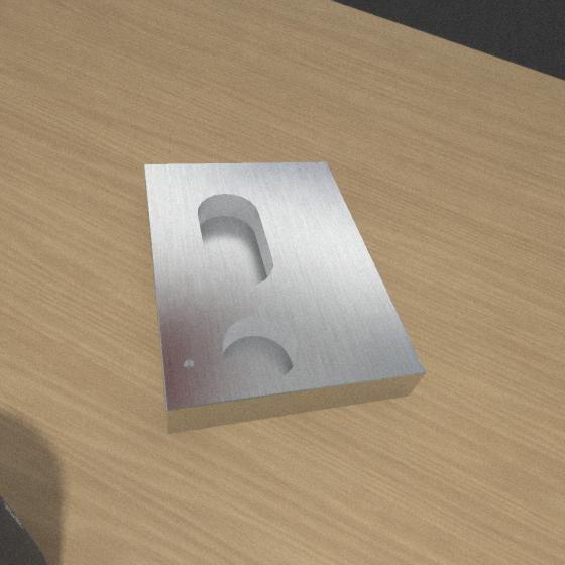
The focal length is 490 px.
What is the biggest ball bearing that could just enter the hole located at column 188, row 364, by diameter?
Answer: Approx. 0.5 centimeters
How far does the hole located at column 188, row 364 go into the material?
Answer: Approx. 0.6 centimeters
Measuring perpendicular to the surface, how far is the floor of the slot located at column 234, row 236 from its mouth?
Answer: Approx. 2.1 centimeters
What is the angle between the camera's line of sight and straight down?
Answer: Approx. 42°
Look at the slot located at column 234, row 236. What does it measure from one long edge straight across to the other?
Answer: Approx. 4.2 centimeters
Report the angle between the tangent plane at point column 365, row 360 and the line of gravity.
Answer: Approx. 90°
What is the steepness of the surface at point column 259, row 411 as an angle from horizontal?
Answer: Approx. 90°
